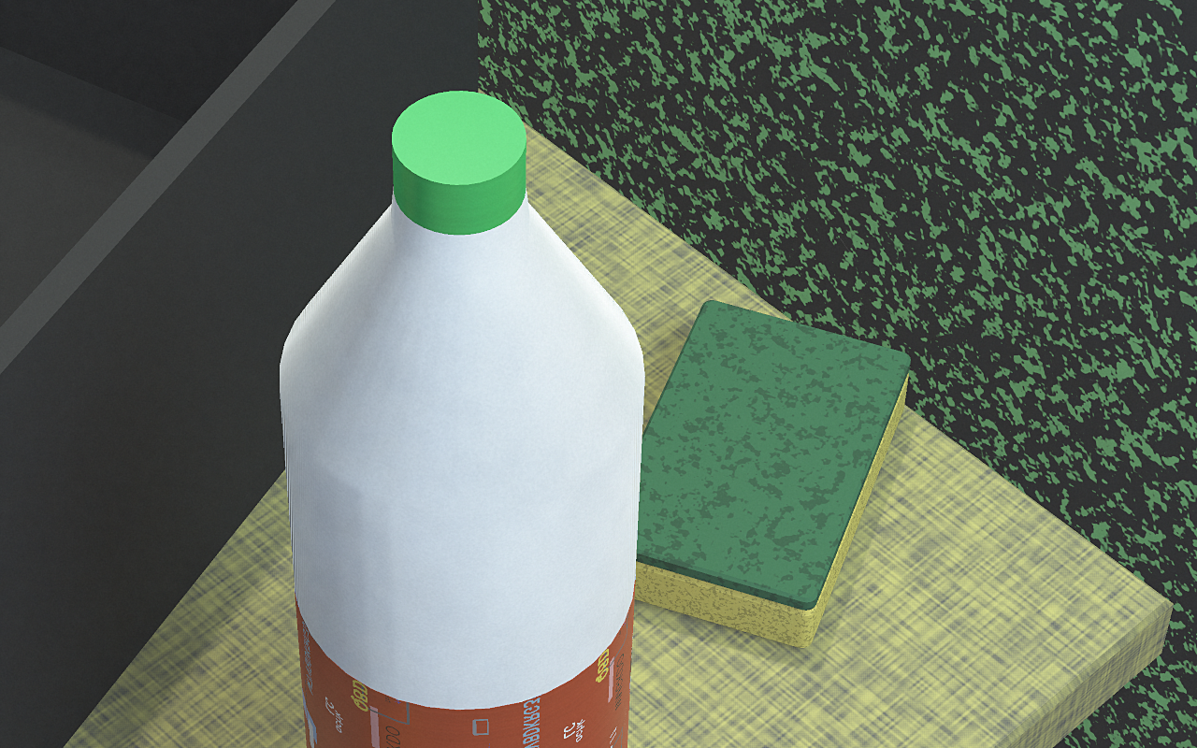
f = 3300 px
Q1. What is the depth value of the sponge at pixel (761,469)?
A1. Close to 1044 mm.

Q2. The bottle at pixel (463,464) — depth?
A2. About 760 mm from the camera.

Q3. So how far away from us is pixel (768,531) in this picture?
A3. Approximately 1028 mm.

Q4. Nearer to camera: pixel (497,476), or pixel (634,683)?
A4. Pixel (497,476).

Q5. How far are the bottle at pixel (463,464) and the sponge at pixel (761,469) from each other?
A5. Just about 296 mm.

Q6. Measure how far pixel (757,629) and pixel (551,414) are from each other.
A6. I get 282 mm.

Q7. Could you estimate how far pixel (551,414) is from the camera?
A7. The depth is 763 mm.

